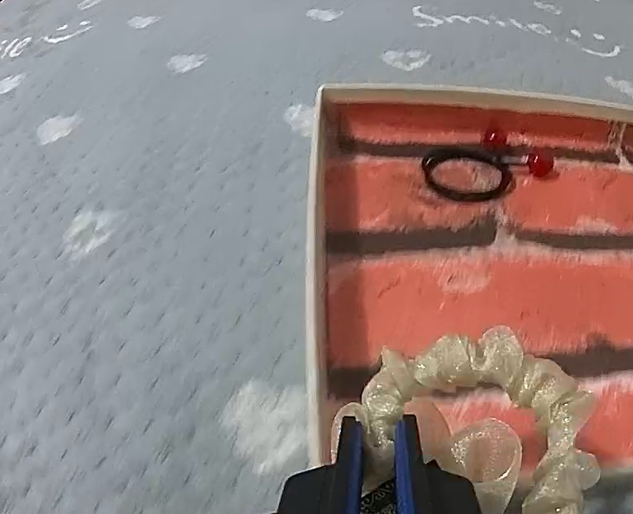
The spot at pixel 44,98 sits 0.395 metres from the camera.
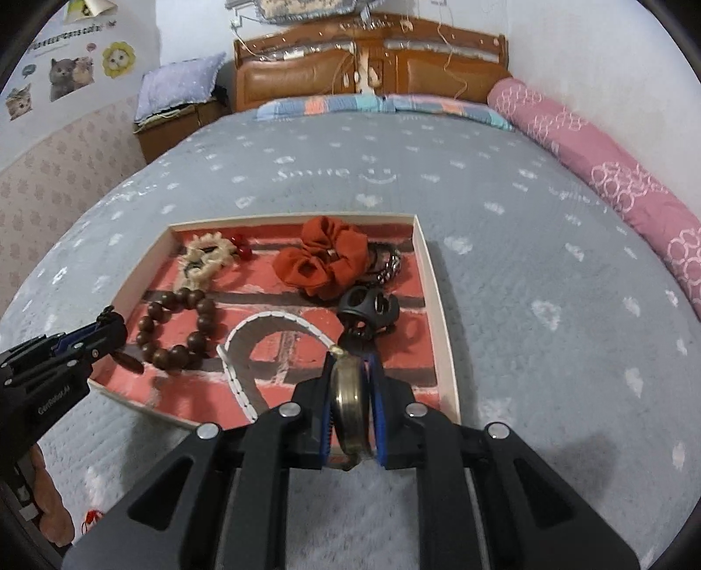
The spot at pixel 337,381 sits 0.092 metres from the camera.
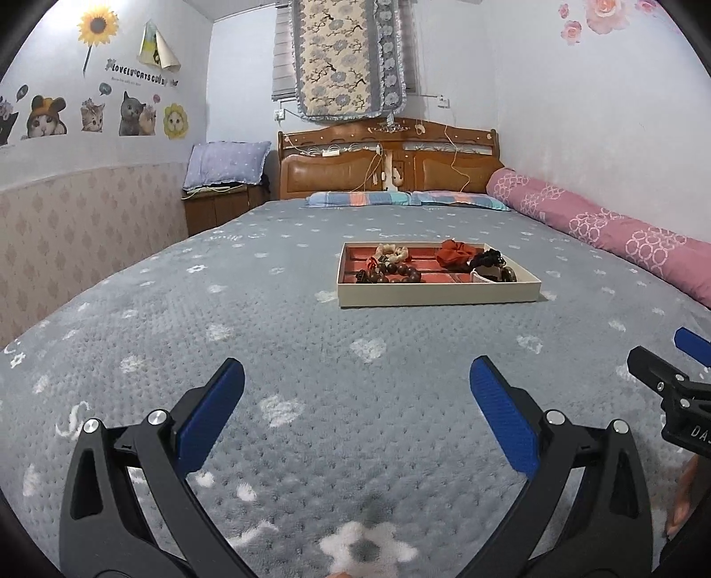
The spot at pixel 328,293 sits 0.437 metres from the camera.
